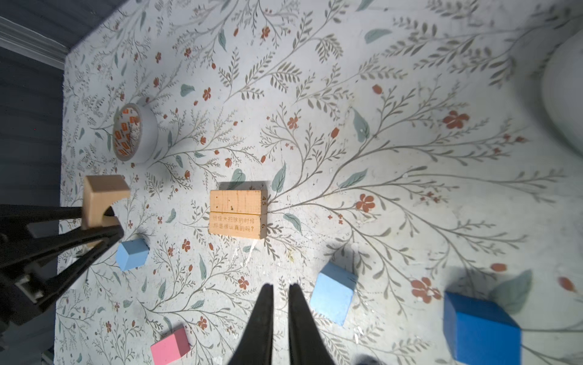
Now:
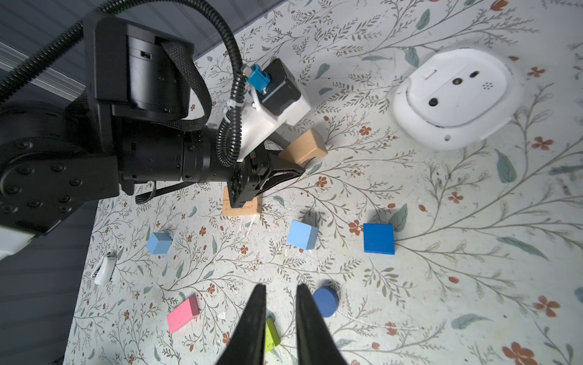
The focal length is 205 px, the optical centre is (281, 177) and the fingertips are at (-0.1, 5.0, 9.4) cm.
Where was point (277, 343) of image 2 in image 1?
out of view
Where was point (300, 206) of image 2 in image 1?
[328, 236]
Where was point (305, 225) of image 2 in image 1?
[339, 285]
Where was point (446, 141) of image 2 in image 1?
out of view
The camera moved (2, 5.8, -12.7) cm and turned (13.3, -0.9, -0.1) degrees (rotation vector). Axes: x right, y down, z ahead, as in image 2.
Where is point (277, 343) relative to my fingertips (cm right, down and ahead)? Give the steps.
In image 1: out of view, so can't triangulate
Depth by eye ~ 26.7 cm
Right of the camera ~ -0.5 cm
Down from the camera ~ 20.2 cm
From the fingertips = (right, down, depth) - fingertips = (-0.5, 20.2, 26.7) - (-0.1, 5.0, 9.4) = (-0.4, 15.2, 17.3) cm
Is that point where the fingertips would close? no
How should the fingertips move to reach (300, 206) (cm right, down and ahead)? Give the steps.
In image 1: (328, 236)
Lens distortion: small
Corrected for the turn = (328, 236) rotated by (-13.3, 0.9, 0.1) degrees = (336, 293)
Disparity in y = 293 - 206 = 87 px
Pixels from centre = 293 - 177 = 116 px
Depth = (focal length * move down - pixels from centre * move ahead) / disparity = (205 * 5.8 - 116 * (-12.7)) / 87 = (1189 - (-1473.2)) / 87 = 2662.2 / 87 = 30.6 cm
Right of the camera ~ 2.9 cm
Down from the camera ~ 3.9 cm
From the fingertips = (right, down, depth) - fingertips = (2.9, 3.9, 30.6) - (-0.1, 5.0, 9.4) = (3.0, -1.1, 21.2) cm
Is that point where the fingertips would close? no
